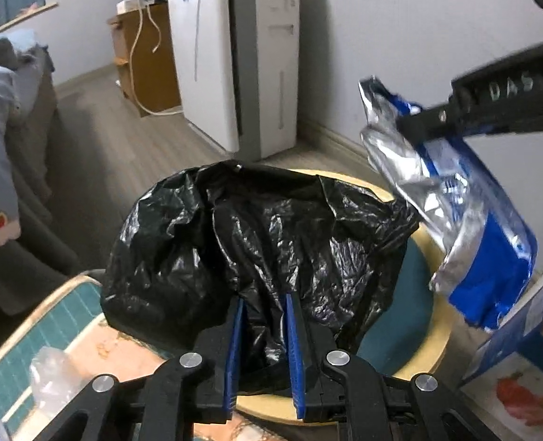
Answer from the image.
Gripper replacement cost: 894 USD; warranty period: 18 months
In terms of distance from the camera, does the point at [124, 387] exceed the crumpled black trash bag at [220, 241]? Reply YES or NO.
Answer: NO
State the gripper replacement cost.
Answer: 894 USD
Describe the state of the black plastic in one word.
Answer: Crumpled
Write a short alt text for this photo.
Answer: Grippers near a crumpled black plastic bag
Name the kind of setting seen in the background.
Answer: Indoor room
